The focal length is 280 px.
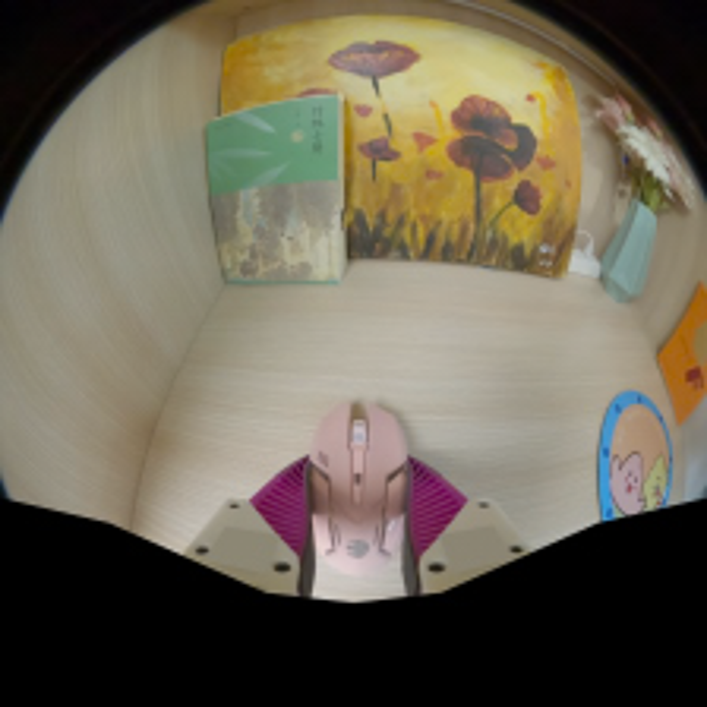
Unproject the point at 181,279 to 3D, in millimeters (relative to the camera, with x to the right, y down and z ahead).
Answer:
(-191, -81, 255)

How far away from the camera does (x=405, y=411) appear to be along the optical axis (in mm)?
222

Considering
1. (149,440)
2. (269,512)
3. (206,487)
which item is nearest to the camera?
(269,512)

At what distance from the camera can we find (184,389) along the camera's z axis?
0.245 metres

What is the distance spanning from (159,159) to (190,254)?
128mm

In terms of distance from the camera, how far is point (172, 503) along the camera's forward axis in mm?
169

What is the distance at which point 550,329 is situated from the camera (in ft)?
0.887

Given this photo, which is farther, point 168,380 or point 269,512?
point 168,380

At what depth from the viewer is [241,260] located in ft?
1.057

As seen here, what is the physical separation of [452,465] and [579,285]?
1.255 ft

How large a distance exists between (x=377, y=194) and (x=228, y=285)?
232 mm

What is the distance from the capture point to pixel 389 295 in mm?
315

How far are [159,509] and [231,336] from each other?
0.203 metres

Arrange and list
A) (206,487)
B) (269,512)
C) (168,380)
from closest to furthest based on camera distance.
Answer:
(269,512)
(206,487)
(168,380)

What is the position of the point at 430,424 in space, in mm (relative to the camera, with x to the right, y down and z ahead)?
(62, 58, 213)

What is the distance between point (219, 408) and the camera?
231 mm

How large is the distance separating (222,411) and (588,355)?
410mm

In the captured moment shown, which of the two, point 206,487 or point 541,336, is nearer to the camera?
point 206,487

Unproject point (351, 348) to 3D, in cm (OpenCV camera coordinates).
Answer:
(-0.2, -0.4, 26.8)

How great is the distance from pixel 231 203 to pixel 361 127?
0.590 feet

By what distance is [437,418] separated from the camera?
21.6 centimetres

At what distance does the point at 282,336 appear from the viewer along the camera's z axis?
11.16 inches

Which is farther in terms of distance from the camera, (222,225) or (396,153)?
(222,225)
